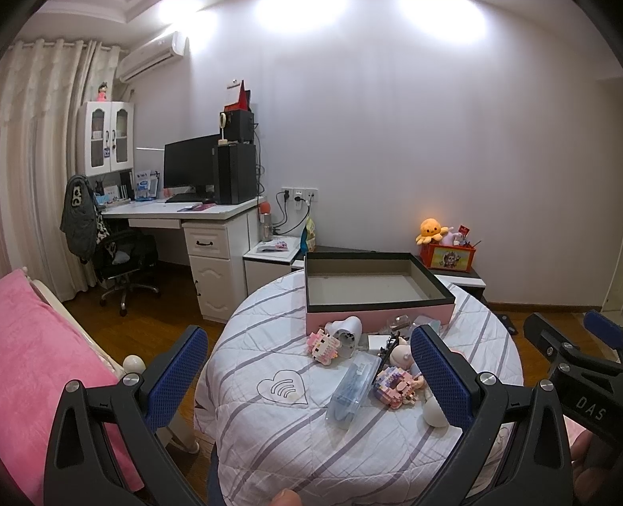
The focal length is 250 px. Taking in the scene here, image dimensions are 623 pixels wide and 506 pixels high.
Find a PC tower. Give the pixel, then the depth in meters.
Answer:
[235,173], 1.334 meters

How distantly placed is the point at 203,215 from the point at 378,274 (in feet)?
3.263

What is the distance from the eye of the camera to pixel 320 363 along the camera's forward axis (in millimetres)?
338

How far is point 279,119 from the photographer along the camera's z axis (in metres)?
1.463

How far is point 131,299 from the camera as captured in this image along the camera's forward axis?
62.97 inches

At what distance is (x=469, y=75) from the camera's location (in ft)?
3.459

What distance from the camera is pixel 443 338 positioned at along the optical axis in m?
0.376

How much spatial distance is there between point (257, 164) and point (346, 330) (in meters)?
1.510

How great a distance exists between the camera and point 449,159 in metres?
1.319

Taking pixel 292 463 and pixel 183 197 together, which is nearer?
pixel 292 463

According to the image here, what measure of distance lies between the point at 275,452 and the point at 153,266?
1865 millimetres

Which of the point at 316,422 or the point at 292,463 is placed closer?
the point at 292,463

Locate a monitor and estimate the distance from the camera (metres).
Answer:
(190, 165), 1.538 metres

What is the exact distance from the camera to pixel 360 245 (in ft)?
5.422

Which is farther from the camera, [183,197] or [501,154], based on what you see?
[183,197]

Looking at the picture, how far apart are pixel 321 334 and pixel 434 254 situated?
1.232m

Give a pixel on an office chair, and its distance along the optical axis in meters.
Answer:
(122,256), 1.387 meters

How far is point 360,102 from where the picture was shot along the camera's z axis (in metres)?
1.323

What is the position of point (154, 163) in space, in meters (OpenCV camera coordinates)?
(-1.432, -0.826, 1.802)

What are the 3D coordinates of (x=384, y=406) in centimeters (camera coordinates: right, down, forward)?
(9.4, 19.5, 26.0)
